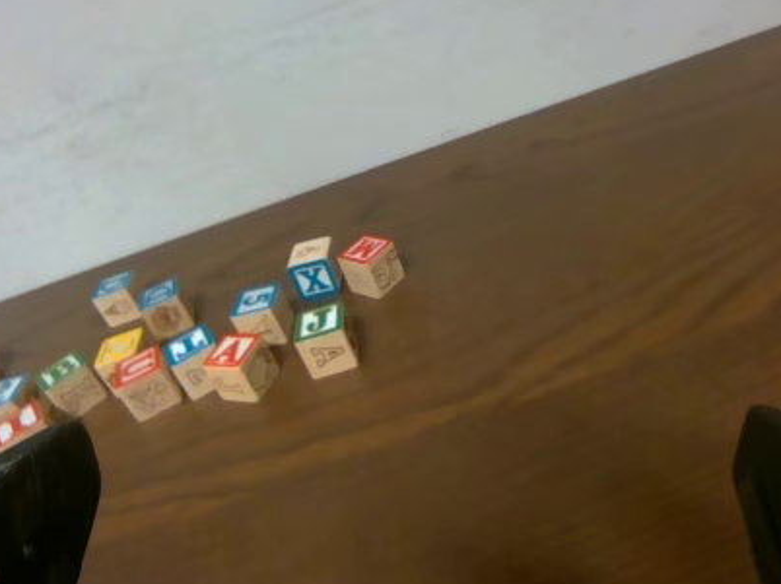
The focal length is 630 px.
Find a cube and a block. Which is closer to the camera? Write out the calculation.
Cube: at (70, 387), depth ≈ 41.1 cm
Block: at (243, 371), depth ≈ 37.0 cm
Compare the depths: 37.0 < 41.1
Closer: block
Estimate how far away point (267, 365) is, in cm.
39.0
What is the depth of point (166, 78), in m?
0.56
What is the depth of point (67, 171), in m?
0.58
